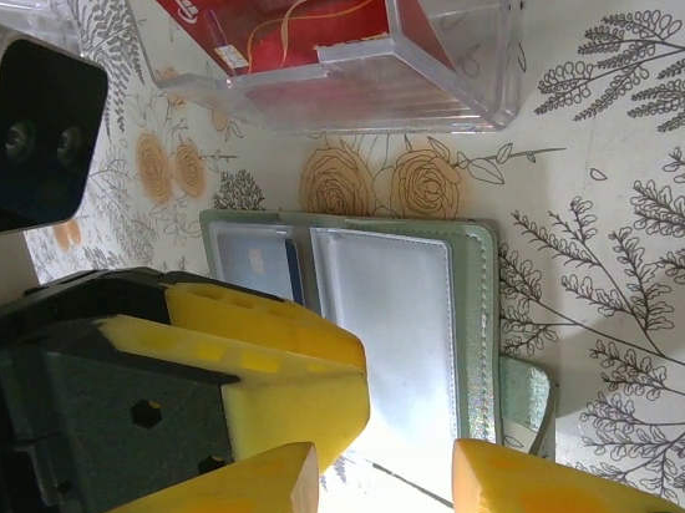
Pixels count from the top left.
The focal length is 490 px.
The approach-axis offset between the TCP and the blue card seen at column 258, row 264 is 118 millimeters.
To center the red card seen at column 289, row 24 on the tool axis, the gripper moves 24 millimeters to the left and 79 millimeters up.
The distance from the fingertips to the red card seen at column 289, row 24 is 111 millimeters.
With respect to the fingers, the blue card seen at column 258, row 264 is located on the left.
